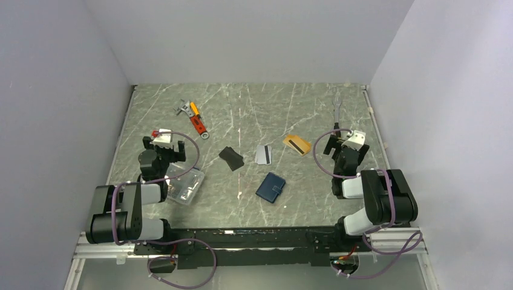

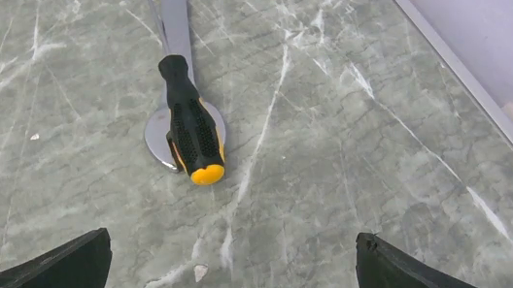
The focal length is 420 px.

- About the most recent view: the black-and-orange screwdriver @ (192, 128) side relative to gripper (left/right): Left
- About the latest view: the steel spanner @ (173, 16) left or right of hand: Left
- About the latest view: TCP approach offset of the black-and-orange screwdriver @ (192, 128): 8.6 centimeters
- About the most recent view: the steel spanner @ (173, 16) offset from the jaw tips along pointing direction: 20.4 centimeters
